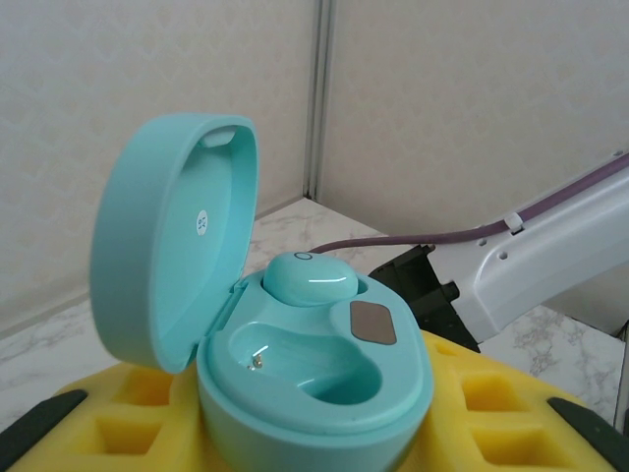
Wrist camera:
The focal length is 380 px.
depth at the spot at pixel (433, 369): 6.6 centimeters.
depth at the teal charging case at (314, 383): 6.5 centimeters.
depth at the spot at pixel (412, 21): 72.3 centimeters.
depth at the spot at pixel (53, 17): 46.7 centimeters.
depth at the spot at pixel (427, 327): 24.3 centimeters.
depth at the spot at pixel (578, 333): 63.5 centimeters.
